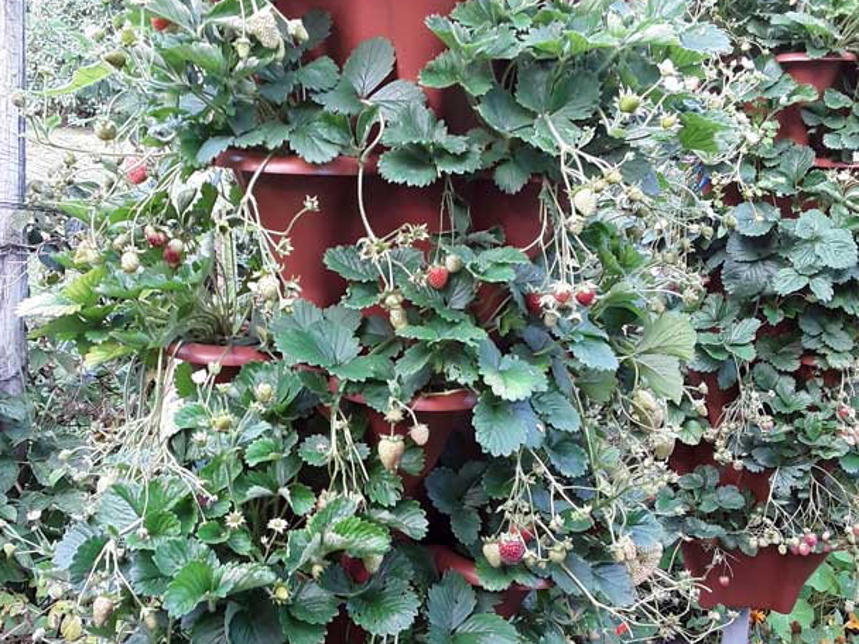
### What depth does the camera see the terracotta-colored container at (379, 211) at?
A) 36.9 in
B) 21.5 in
A) 36.9 in

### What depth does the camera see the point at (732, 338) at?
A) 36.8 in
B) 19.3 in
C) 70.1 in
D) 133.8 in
C) 70.1 in

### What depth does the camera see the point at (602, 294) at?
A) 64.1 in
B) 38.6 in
B) 38.6 in

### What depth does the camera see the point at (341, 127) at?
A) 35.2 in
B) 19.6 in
A) 35.2 in

